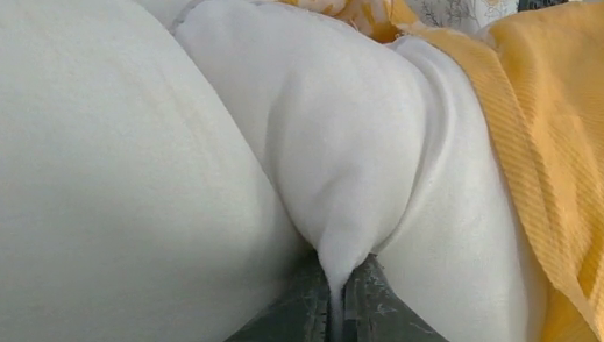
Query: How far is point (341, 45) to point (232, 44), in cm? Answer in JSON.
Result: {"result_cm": 3.1}
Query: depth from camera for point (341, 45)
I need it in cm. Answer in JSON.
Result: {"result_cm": 14.8}
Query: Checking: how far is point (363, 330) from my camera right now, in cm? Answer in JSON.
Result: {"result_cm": 8.3}
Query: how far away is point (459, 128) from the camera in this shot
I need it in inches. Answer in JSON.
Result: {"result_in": 6.3}
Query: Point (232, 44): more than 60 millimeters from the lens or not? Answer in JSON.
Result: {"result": true}
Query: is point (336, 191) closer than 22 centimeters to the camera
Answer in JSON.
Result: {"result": true}
